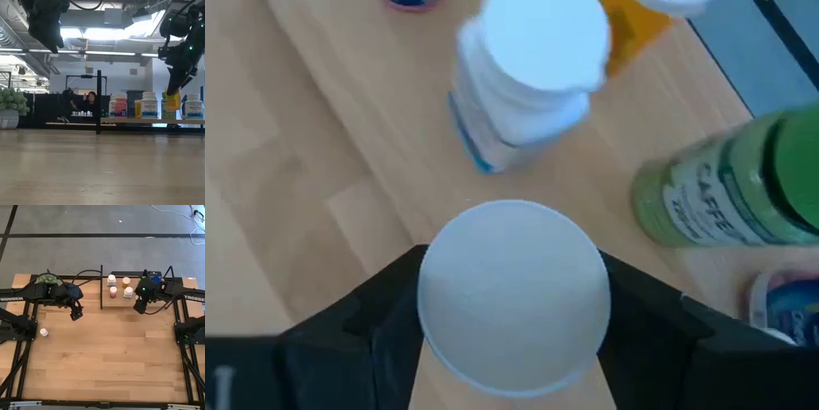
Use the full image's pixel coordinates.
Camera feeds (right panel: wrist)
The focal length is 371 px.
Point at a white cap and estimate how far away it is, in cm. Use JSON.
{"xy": [513, 295], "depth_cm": 8.6}
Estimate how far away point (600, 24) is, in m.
0.110
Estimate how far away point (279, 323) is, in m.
0.205
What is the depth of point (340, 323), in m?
0.063
